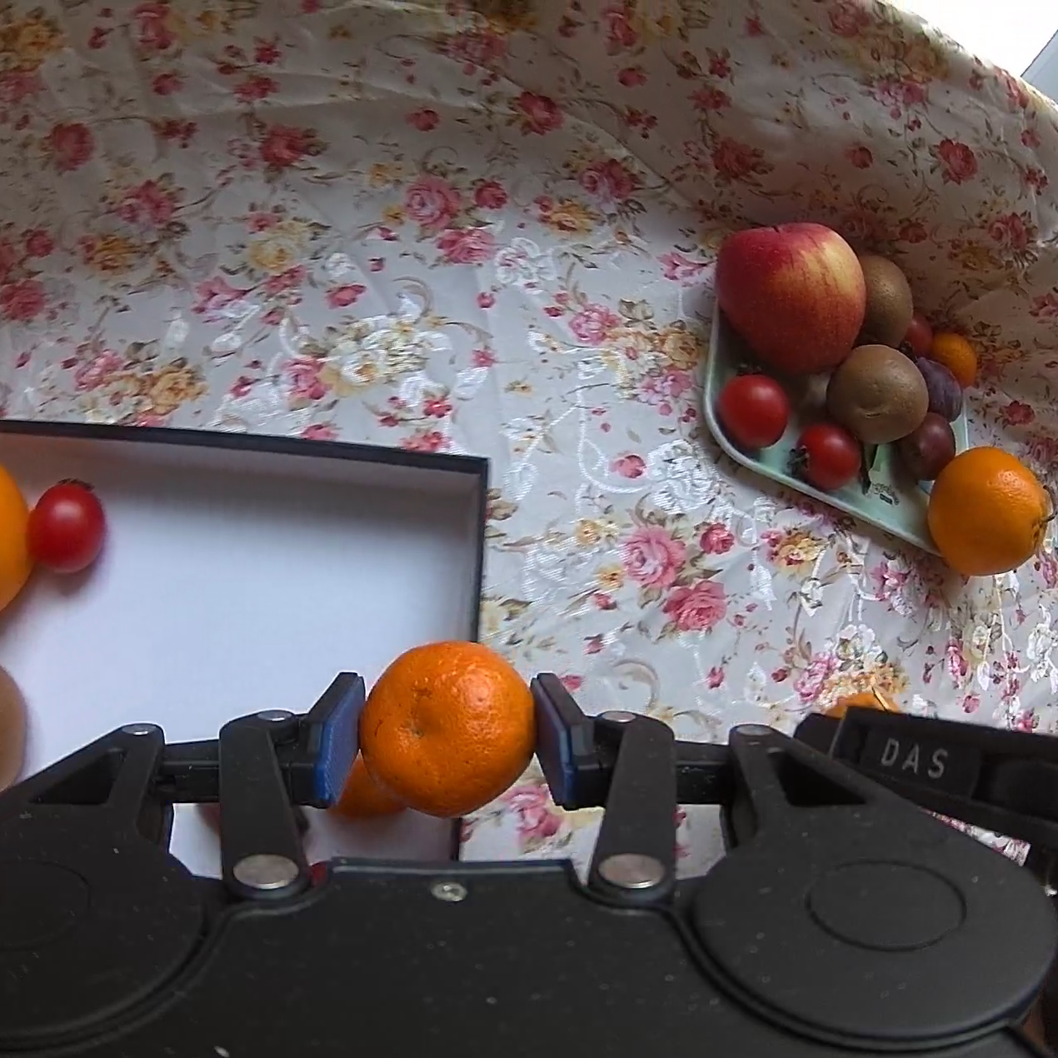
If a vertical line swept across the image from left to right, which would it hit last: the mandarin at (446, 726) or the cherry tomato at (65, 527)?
the mandarin
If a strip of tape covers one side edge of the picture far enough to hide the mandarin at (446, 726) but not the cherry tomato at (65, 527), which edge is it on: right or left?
right
